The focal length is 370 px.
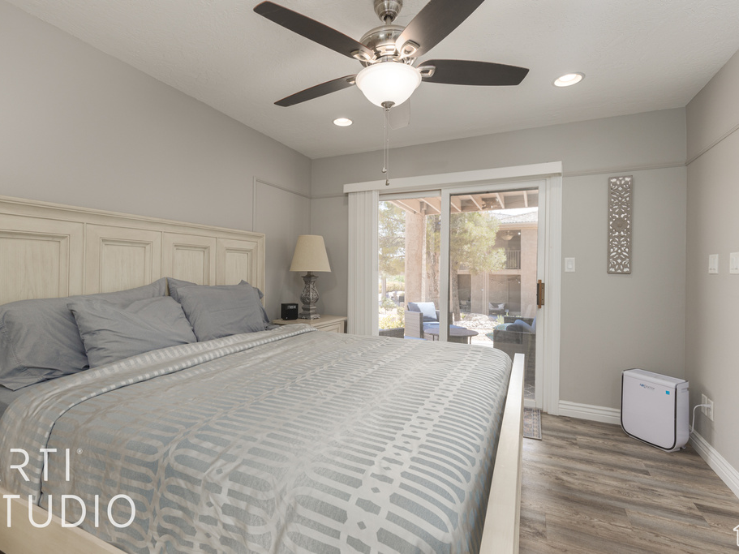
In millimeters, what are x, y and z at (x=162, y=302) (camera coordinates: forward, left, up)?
(2095, 1198, -149)

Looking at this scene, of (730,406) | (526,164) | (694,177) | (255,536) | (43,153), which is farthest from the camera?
(526,164)

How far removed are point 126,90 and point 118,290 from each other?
1.27m

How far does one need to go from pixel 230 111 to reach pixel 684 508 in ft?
12.8

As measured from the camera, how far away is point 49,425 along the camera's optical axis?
3.80ft

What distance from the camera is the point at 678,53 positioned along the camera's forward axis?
2248 millimetres

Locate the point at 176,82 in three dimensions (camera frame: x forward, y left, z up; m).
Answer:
(2.53, 1.35, 1.36)

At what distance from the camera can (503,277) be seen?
353 centimetres

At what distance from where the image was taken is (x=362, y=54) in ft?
5.27

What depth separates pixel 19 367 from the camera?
4.90 feet

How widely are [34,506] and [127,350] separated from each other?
0.64m

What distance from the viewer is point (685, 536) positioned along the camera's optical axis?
5.85 ft

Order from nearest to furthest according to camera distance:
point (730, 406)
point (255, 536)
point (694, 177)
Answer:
1. point (255, 536)
2. point (730, 406)
3. point (694, 177)

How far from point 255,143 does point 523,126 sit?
2407 mm

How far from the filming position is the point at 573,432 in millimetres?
2915

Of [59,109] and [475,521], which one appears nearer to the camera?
[475,521]

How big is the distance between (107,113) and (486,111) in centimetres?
267

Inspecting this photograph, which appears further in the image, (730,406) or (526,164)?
(526,164)

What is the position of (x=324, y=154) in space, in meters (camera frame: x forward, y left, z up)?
(4.13, 0.52, 1.37)

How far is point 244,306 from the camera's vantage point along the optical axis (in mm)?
2549

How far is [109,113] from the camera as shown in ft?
7.18

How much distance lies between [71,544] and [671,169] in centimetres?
408
